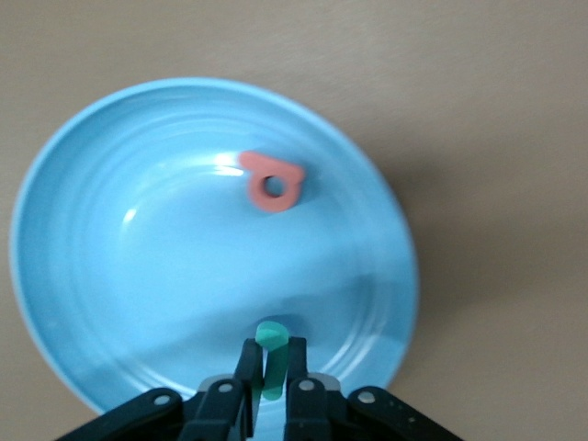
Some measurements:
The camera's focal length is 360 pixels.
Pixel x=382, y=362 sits 17.3 centimeters from the camera.
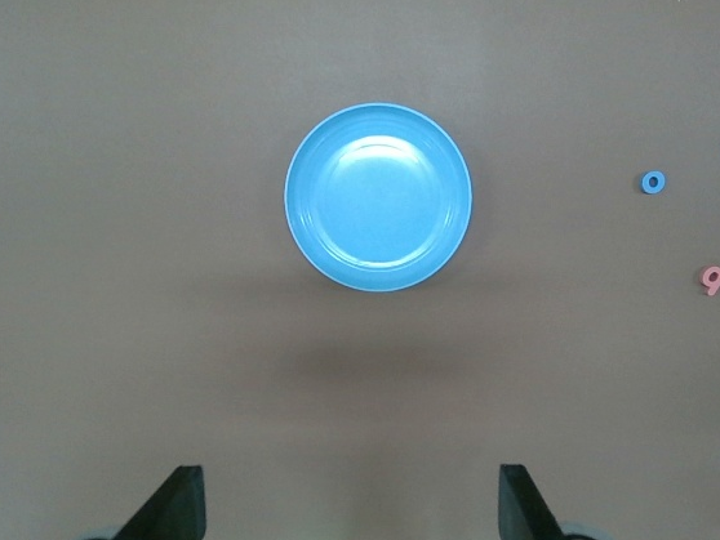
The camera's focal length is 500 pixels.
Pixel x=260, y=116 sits 54.1 centimeters from the camera.
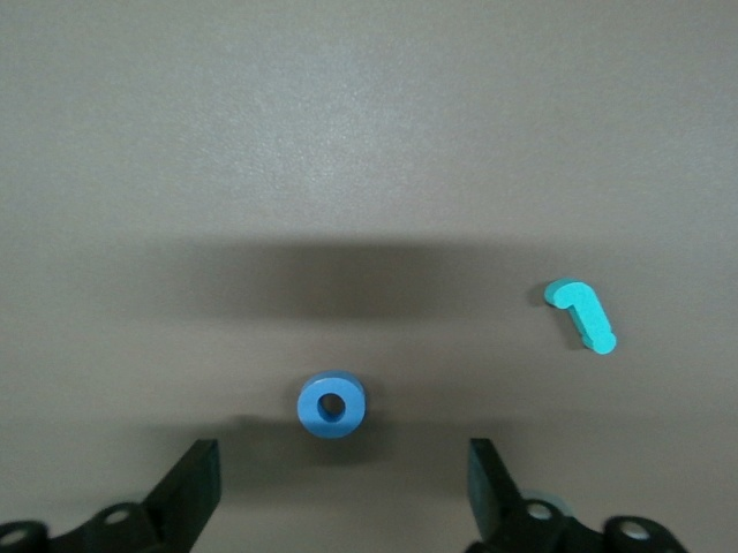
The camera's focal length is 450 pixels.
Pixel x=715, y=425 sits 18.6 centimeters from the camera.
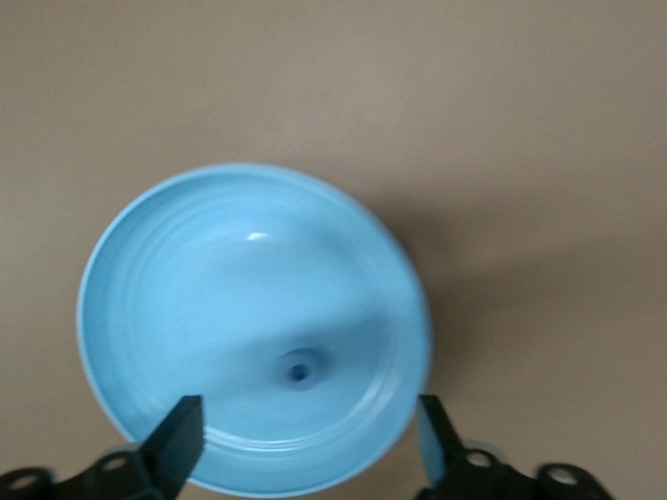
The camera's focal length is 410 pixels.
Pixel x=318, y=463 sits 24.0 centimeters from the camera.
